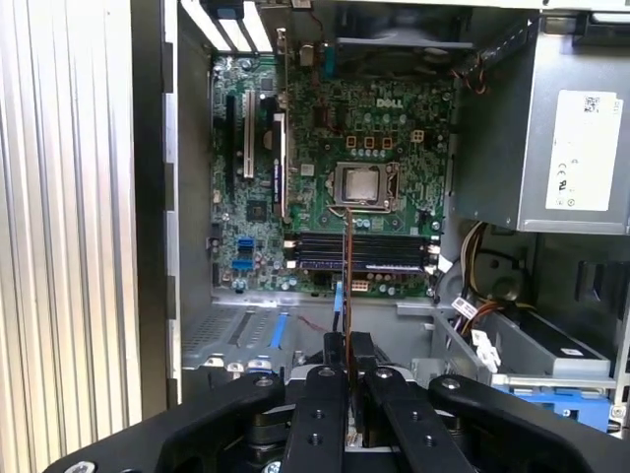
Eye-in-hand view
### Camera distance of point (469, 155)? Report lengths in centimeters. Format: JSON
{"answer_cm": 36.7}

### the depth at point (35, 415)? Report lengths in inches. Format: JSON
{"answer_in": 18.5}

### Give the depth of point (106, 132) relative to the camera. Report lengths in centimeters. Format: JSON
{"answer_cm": 41.7}

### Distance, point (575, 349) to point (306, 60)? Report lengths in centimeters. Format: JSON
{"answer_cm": 33.6}

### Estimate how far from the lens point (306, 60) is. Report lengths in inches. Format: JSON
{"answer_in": 14.5}

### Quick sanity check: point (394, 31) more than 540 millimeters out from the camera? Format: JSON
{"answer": false}

